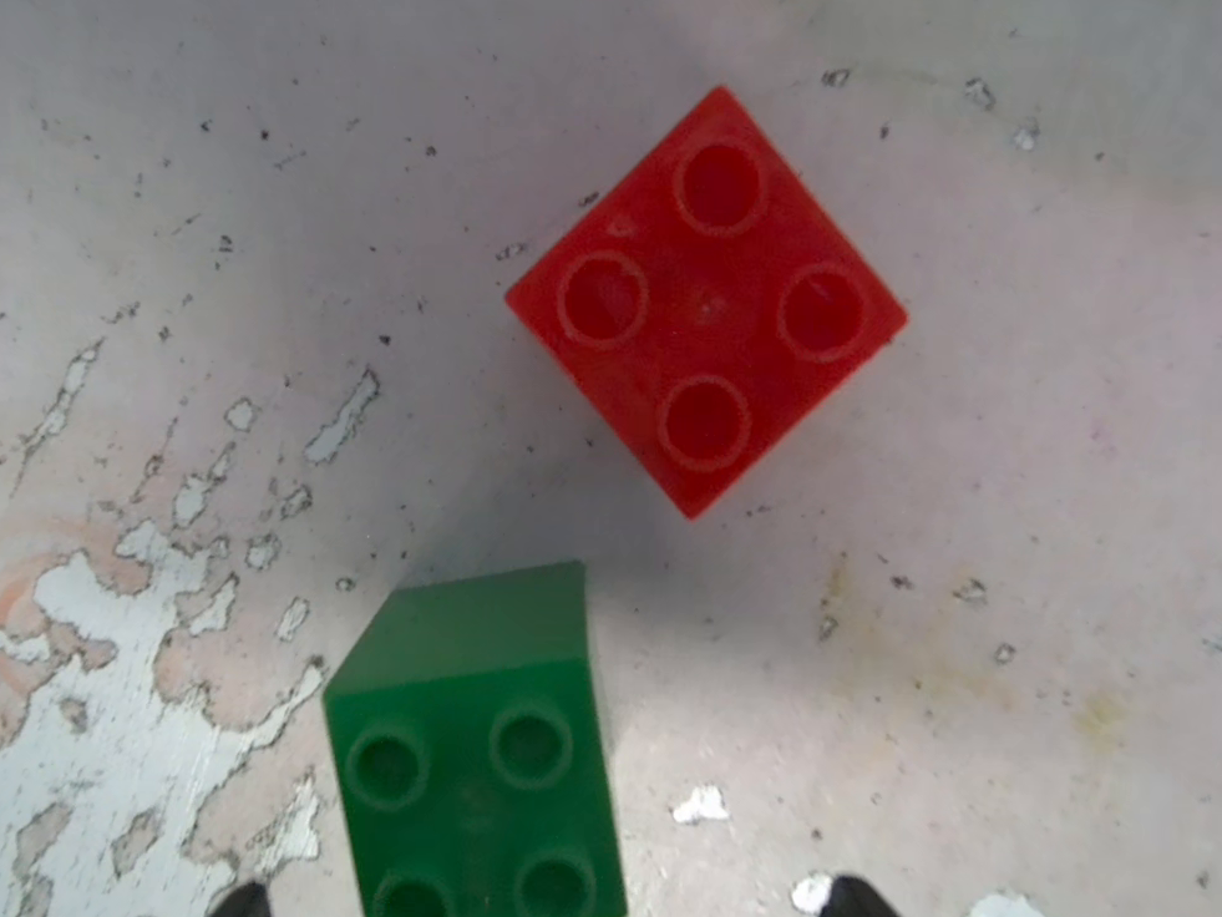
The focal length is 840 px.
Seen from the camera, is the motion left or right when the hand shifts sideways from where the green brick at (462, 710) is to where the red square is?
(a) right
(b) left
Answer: (a) right
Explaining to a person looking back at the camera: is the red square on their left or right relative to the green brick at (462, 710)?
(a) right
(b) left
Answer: (b) left
